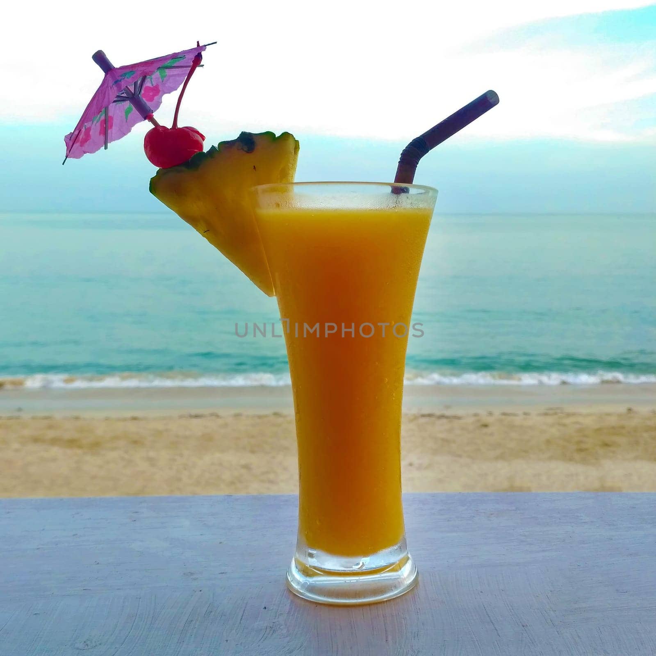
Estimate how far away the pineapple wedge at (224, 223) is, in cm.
32.0
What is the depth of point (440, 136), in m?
0.325
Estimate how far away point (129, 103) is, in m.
0.336
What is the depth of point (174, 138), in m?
0.316
